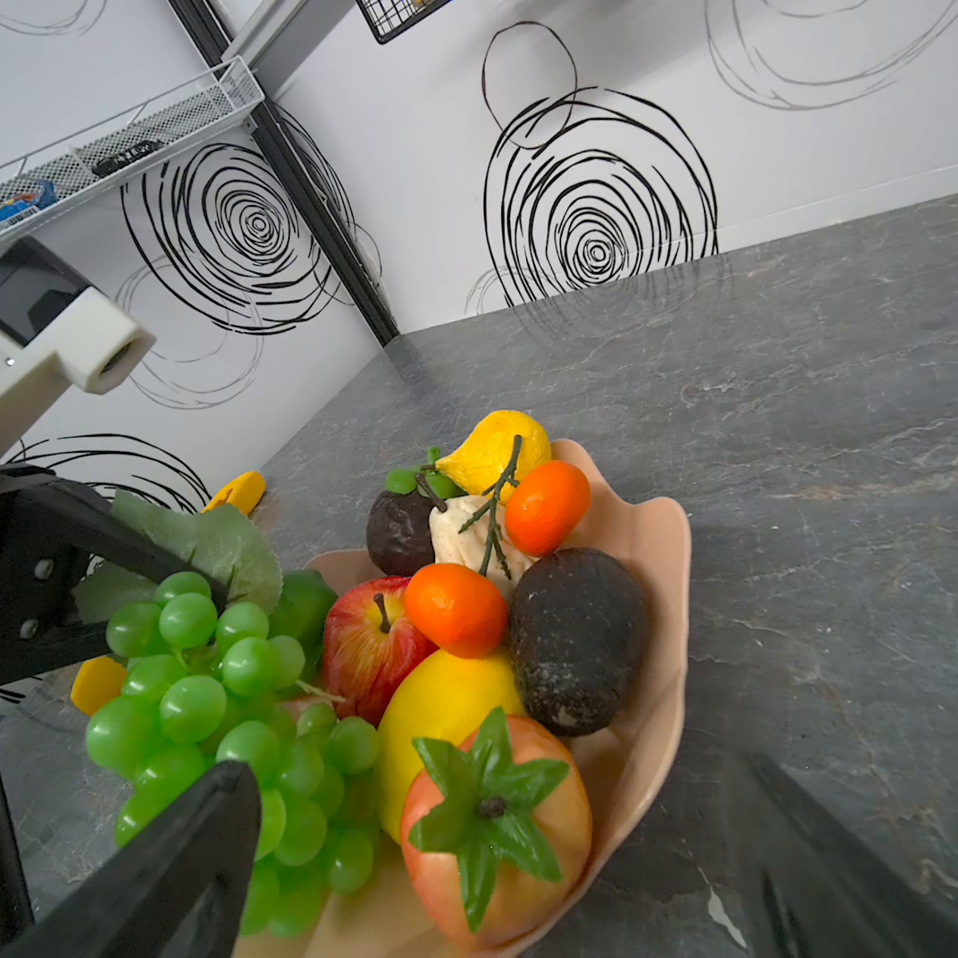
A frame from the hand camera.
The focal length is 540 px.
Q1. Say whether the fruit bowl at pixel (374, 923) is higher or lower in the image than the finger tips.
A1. Lower

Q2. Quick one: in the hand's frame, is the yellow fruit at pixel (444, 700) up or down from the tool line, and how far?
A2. 3.5 in down

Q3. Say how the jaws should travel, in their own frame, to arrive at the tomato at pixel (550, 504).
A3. 1.1 in right, 0.9 in down, 5.3 in forward

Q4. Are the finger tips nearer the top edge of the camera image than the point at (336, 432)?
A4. Nope

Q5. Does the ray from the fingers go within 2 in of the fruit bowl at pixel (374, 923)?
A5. Nope

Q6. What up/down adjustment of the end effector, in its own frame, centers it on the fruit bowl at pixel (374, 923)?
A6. 5.3 in down

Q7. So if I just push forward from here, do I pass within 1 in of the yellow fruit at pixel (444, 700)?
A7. Nope

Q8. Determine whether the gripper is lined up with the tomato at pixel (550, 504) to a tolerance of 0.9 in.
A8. Nope

